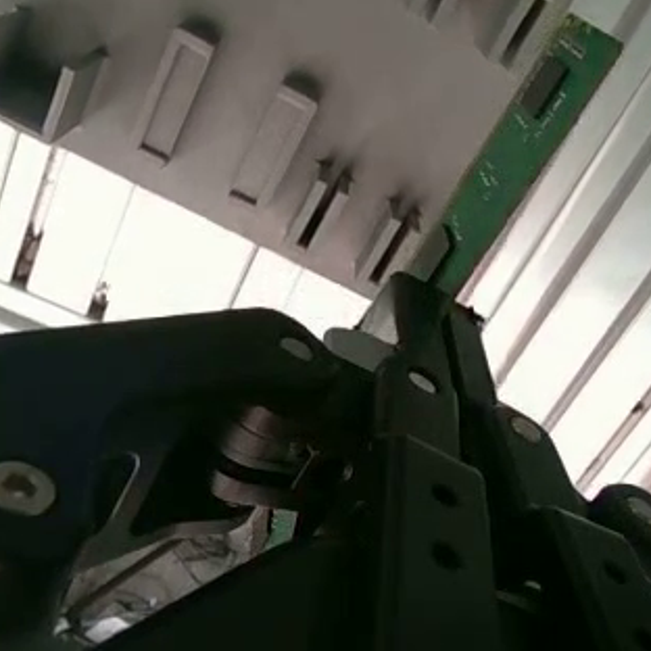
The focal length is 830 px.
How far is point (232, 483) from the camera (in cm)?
11.3
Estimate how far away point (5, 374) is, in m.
0.086
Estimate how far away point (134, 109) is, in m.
0.358
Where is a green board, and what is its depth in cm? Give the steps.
Position in the image: (579, 55)
Edge pixels: (434, 283), (596, 30)
Apparent size = sqrt((596 - 434)^2 + (283 - 30)^2) = 300 px
Actual size: about 5.6 cm
Distance from the camera = focal length * actual size / apparent size = 830 * 5.6 / 300 = 15.5 cm
